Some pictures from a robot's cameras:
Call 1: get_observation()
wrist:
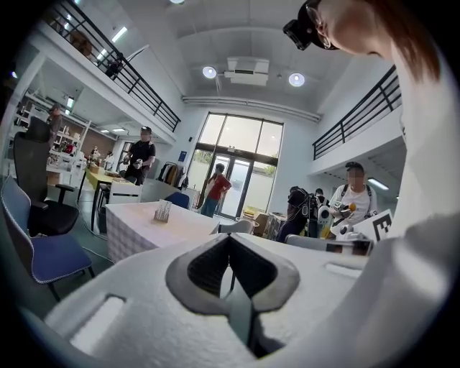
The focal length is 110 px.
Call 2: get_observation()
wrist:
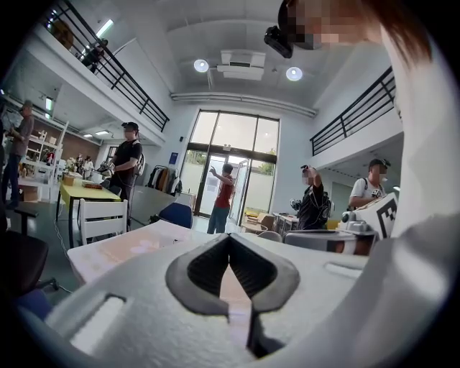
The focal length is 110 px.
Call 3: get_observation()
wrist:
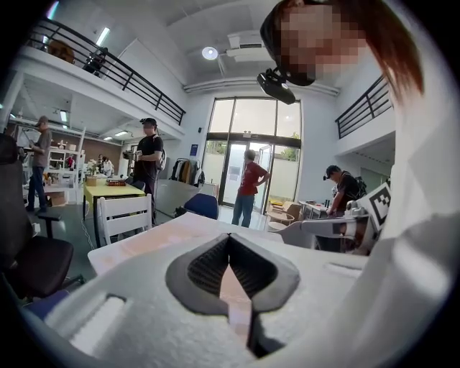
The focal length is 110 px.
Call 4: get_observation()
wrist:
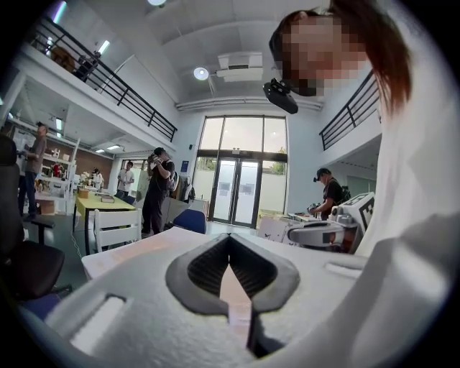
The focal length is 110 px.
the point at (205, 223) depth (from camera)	1.23 m
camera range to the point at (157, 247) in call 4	0.48 m
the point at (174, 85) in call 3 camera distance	3.35 m
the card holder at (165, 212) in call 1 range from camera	0.70 m
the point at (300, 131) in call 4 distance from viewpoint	3.57 m
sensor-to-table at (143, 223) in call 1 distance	0.55 m
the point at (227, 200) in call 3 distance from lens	4.00 m
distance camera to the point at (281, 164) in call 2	3.68 m
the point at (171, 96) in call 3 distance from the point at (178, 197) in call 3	3.96 m
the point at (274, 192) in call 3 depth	3.60 m
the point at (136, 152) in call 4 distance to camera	4.76 m
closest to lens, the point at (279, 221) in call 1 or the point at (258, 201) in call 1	The point at (279, 221) in call 1
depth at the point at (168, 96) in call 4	3.68 m
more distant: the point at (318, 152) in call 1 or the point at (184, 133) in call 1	The point at (184, 133) in call 1
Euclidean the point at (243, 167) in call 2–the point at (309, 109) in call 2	3.69 m
